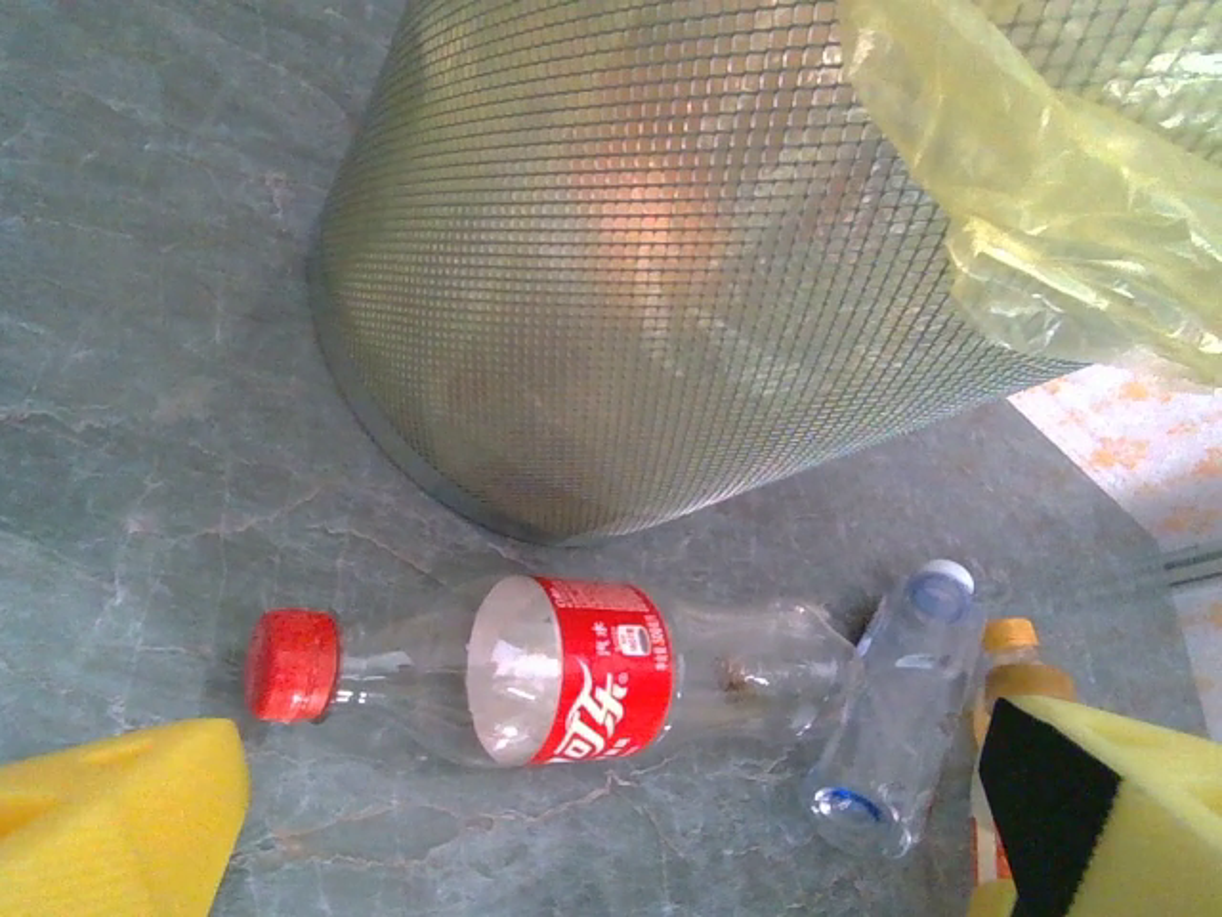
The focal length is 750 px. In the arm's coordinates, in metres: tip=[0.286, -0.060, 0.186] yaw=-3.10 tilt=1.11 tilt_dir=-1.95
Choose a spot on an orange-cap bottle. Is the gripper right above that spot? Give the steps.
Orange-cap bottle: at (1012, 660)
Going straight down, the gripper lands at: (235, 812)
Gap right in the picture ≈ 0.409 m
Gap up in the picture ≈ 0.097 m
Picture right, in the arm's axes = (cos(yaw), sin(yaw)) = (cos(-3.10), sin(-3.10)) = (-0.999, -0.042)
Picture up, in the arm's axes = (-sin(yaw), cos(yaw)) = (0.042, -0.999)
Move = gap right × picture right + gap up × picture up = 0.409 × (-0.999, -0.042) + 0.097 × (0.042, -0.999) = (-0.405, -0.114) m
New position = tip + move = (0.286, -0.060) + (-0.405, -0.114) = (-0.119, -0.174) m
Length of the move = √((-0.405)² + (-0.114)²) = 0.421 m
Lined up (within 0.02 m)? 0.421 ≥ 0.02, so no
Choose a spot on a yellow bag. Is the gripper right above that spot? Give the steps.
Yellow bag: at (1032, 153)
Going straight down, the gripper lands at: (235, 812)
Gap right in the picture ≈ 0.037 m
Gap up in the picture ≈ 0.082 m
Picture right, in the arm's axes = (cos(yaw), sin(yaw)) = (cos(-3.10), sin(-3.10)) = (-0.999, -0.042)
Picture up, in the arm's axes = (-sin(yaw), cos(yaw)) = (0.042, -0.999)
Move = gap right × picture right + gap up × picture up = 0.037 × (-0.999, -0.042) + 0.082 × (0.042, -0.999) = (-0.034, -0.083) m
New position = tip + move = (0.286, -0.060) + (-0.034, -0.083) = (0.252, -0.143) m
Length of the move = √((-0.034)² + (-0.083)²) = 0.090 m
Lined up (within 0.02 m)? 0.090 ≥ 0.02, so no
